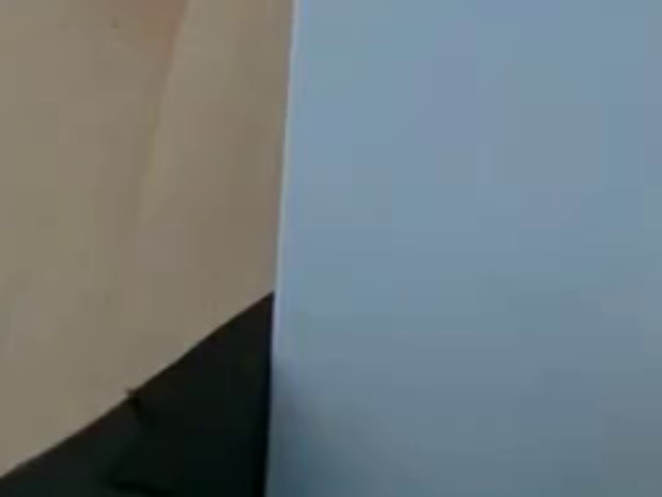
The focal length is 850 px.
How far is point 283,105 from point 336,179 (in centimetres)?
6.0

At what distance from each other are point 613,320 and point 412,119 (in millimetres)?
28

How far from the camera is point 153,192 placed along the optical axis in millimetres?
137

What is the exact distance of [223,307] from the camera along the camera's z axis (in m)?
0.131

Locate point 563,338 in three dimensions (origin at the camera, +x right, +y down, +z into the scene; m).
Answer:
(0.021, 0.008, 0.077)

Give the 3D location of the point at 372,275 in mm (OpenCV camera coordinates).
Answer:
(4, 3, 81)

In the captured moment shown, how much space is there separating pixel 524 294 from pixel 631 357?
0.037 feet

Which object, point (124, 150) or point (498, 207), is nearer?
point (498, 207)

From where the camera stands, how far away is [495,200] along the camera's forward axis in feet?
0.267

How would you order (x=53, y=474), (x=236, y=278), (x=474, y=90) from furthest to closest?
(x=236, y=278), (x=474, y=90), (x=53, y=474)

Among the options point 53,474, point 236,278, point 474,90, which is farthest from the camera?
point 236,278

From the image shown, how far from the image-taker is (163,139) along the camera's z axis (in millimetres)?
139

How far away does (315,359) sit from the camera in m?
0.079

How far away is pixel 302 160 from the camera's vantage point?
0.085m

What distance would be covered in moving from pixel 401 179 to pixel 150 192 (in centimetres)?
6.4

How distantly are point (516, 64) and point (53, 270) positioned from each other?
0.080 metres

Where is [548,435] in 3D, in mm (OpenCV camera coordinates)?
(19, 17, 75)

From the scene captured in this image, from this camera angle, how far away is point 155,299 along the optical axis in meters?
0.132

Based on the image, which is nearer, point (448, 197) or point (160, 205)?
point (448, 197)

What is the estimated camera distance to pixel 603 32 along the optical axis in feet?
0.281

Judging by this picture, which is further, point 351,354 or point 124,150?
point 124,150

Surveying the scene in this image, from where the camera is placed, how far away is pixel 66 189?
137 millimetres
